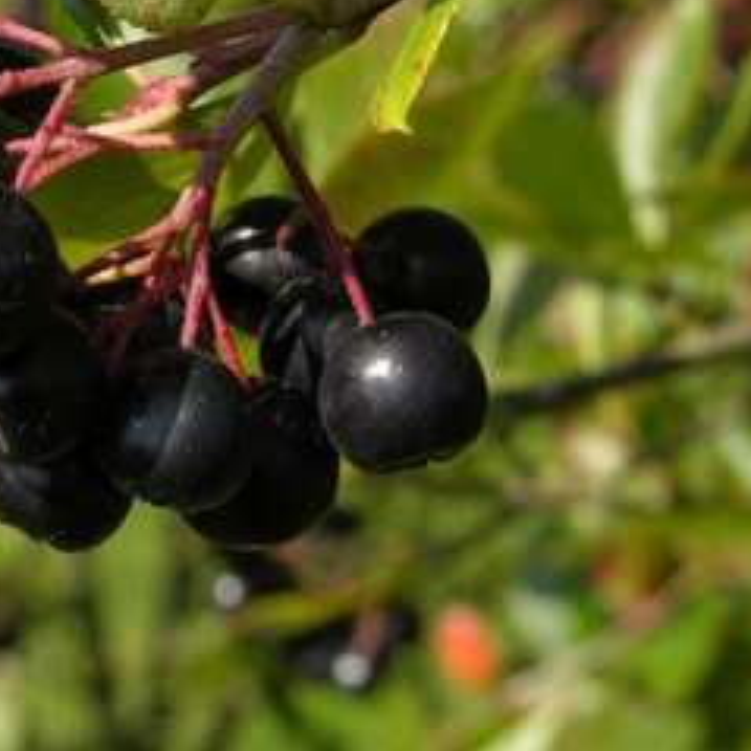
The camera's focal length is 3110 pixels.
What is the maximum extent of the red stem at <322, 218> (centimeters)? Just the number.
Answer: 1.5
Could you tell me how far apart the red stem at <322, 218> and the ripe chokeberry cluster at <117, 318> really are (centimeters)? Just the number.
Answer: 1.5
Range to the ripe chokeberry cluster at <117, 318> (centimeters)? Just the number.
Answer: 19.4
